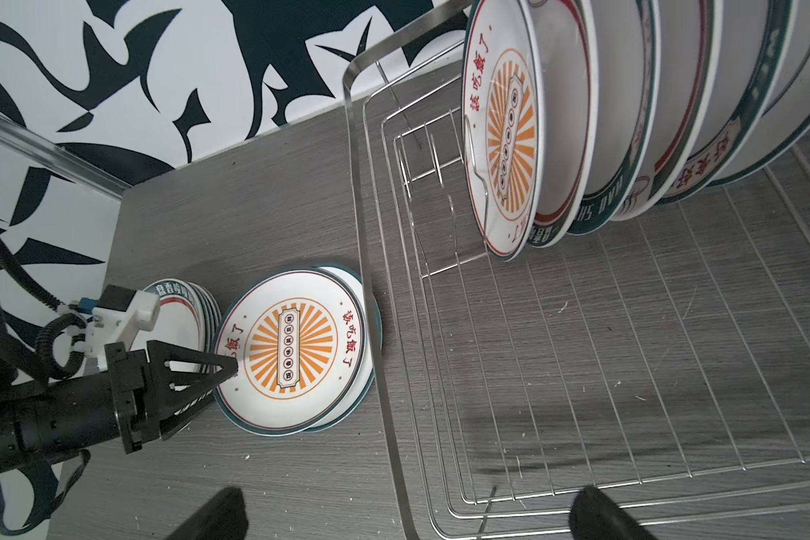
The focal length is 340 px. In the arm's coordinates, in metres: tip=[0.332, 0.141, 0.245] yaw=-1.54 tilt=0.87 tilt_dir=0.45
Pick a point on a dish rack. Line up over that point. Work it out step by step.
Dish rack: pixel (685, 361)
Where the gripper would land: (524, 449)
Error right in the image ≈ 0.126 m
Error up in the image ≈ 0.062 m
Image right, in the arm's axes = (cos(yaw), sin(yaw)) = (cos(-1.54), sin(-1.54)) = (0.031, -1.000)
Image up, in the arm's axes = (-sin(yaw), cos(yaw)) = (1.000, 0.031)
Move = error right * image right + error up * image up = 0.126 * (0.031, -1.000) + 0.062 * (1.000, 0.031) = (0.066, -0.124) m
Target = tip + move = (0.332, 0.141) + (0.066, -0.124) = (0.398, 0.017) m
Distance to move = sqrt(0.066^2 + (-0.124)^2) = 0.140 m
Lined up to begin with (within 0.02 m)? 0.140 >= 0.02, so no
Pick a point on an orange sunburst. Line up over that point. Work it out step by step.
Orange sunburst: pixel (512, 121)
Where the gripper would land: (524, 449)
Error right in the image ≈ 0.029 m (as if seen from straight overhead; perspective puts the point's pixel left of the landing spot)
Error up in the image ≈ 0.218 m
Image right, in the arm's axes = (cos(yaw), sin(yaw)) = (cos(-1.54), sin(-1.54)) = (0.031, -1.000)
Image up, in the arm's axes = (-sin(yaw), cos(yaw)) = (1.000, 0.031)
Move = error right * image right + error up * image up = 0.029 * (0.031, -1.000) + 0.218 * (1.000, 0.031) = (0.219, -0.022) m
Target = tip + move = (0.332, 0.141) + (0.219, -0.022) = (0.551, 0.119) m
Distance to move = sqrt(0.219^2 + (-0.022)^2) = 0.220 m
Lined up to begin with (within 0.02 m)? 0.220 >= 0.02, so no
